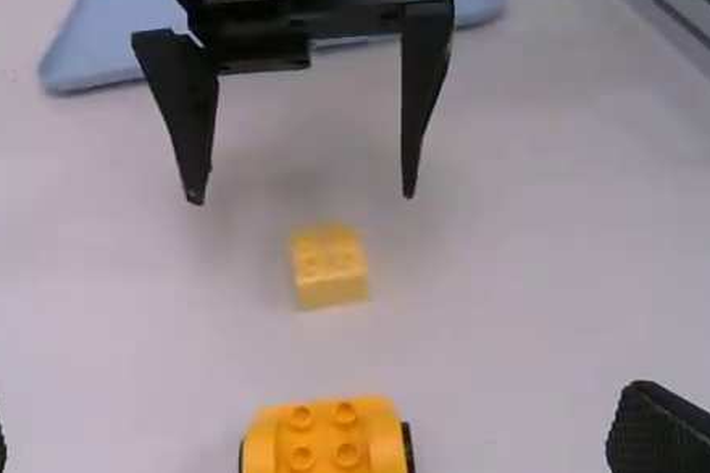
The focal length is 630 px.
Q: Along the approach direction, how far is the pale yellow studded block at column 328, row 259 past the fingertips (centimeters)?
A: 18
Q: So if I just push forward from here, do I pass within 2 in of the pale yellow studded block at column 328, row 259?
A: no
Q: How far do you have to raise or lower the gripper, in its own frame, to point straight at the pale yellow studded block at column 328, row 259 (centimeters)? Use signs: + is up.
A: -9
